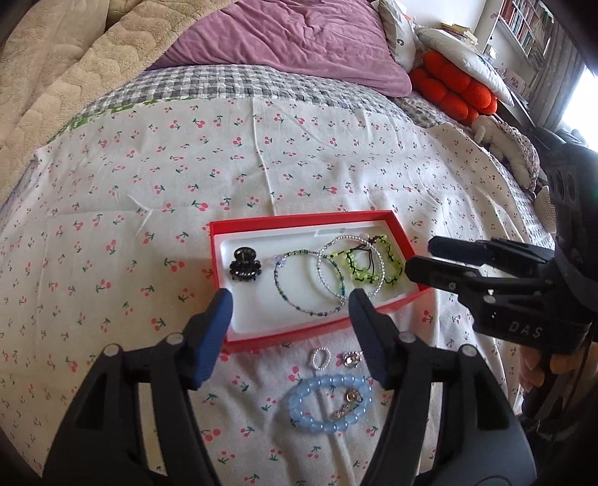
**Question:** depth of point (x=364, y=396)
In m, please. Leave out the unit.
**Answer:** 0.165

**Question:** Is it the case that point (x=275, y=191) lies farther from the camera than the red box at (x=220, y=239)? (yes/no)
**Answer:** yes

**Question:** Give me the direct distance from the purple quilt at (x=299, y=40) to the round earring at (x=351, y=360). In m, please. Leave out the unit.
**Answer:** 0.672

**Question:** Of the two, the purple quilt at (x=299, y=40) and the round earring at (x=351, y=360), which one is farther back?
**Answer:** purple quilt

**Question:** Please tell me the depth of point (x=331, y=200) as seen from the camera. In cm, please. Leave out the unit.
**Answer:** 27.2

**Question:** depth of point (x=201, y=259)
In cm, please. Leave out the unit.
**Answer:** 20.3

